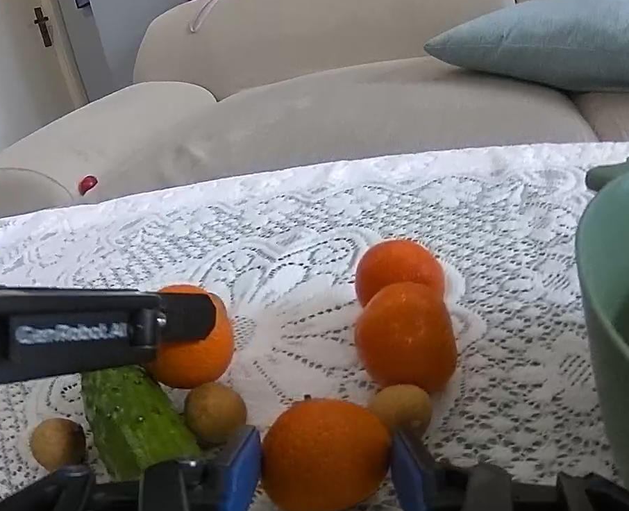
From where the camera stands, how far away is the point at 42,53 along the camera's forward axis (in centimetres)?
253.3

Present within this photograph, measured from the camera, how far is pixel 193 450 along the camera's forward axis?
17.4 cm

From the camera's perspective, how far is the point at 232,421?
20.4cm

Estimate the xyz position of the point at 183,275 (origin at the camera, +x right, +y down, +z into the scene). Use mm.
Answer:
(-95, 14, 369)

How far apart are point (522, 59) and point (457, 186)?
360 mm

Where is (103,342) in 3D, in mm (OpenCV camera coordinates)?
(-52, 20, 120)

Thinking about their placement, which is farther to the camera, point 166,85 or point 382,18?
point 166,85

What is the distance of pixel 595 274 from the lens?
14.4 centimetres

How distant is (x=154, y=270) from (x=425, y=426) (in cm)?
27.4

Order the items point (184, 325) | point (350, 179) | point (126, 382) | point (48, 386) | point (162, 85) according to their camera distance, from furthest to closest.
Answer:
1. point (162, 85)
2. point (350, 179)
3. point (48, 386)
4. point (126, 382)
5. point (184, 325)

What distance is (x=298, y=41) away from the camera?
1.18 m

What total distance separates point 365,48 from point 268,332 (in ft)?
3.32

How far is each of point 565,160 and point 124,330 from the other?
400mm

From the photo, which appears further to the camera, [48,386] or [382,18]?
[382,18]

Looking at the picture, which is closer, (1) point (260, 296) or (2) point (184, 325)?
(2) point (184, 325)

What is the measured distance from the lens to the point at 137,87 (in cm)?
117.6

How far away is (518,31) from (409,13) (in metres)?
0.53

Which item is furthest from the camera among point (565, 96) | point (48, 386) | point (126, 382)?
point (565, 96)

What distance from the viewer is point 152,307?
0.14 metres

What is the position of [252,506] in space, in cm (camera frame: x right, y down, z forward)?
(-2.4, 9.2, 17.6)

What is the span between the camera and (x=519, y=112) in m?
0.57

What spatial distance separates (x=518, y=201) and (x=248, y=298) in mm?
201

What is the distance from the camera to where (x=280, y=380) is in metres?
0.24
